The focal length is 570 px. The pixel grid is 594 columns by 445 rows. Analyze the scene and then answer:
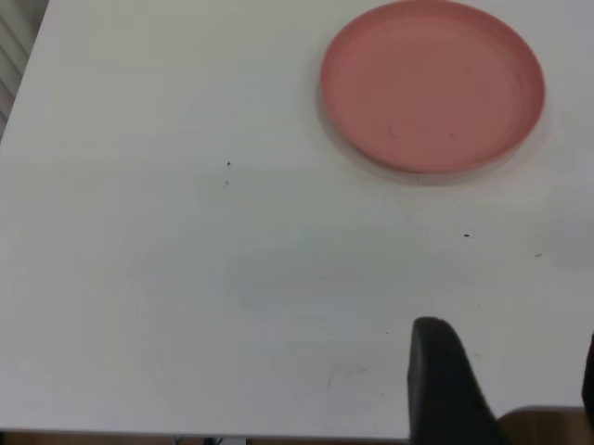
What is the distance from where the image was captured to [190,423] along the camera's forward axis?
408 mm

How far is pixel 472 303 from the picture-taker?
1.443ft

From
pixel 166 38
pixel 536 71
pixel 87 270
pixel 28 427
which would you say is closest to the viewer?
pixel 28 427

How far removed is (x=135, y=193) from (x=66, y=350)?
0.14 m

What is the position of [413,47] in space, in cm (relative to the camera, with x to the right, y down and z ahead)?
(10.7, -17.7, 55.6)

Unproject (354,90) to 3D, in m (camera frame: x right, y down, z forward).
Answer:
(0.048, -0.131, 0.535)

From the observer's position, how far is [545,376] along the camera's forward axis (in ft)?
1.36

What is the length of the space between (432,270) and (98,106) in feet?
1.12

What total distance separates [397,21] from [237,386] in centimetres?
38.0

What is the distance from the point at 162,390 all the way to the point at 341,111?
0.28 metres

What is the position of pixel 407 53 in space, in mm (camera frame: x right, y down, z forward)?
(101, -171, 553)

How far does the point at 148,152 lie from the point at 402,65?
25.2 centimetres

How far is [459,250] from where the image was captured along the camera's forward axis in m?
0.46

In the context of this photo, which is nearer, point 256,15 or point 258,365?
point 258,365

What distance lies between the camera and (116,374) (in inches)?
16.77

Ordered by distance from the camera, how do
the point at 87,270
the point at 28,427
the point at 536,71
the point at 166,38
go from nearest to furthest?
1. the point at 28,427
2. the point at 87,270
3. the point at 536,71
4. the point at 166,38

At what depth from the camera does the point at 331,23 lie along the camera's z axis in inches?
22.76

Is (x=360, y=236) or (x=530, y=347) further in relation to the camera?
(x=360, y=236)

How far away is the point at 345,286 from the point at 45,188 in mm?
277

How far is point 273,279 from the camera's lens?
45.5 cm

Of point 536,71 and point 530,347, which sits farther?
point 536,71

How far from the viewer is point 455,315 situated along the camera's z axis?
436mm

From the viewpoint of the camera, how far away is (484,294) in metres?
0.44
